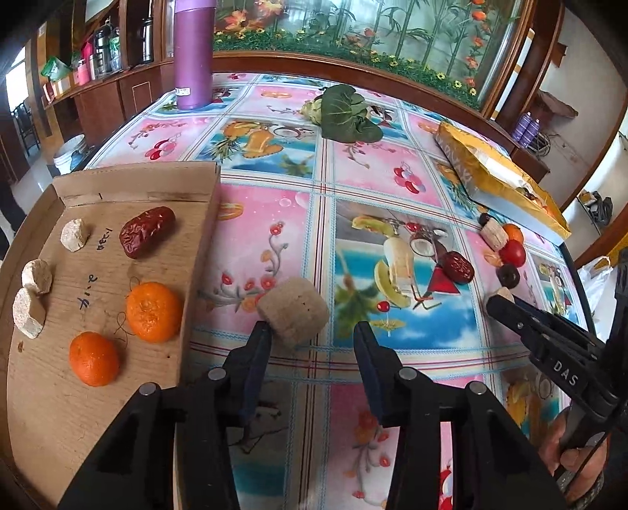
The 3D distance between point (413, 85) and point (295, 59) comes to 57 cm.
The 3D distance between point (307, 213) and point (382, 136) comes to 21 cm.
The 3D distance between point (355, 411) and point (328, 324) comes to 6 cm.
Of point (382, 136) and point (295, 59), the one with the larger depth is point (295, 59).
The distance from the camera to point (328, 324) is 14 cm.
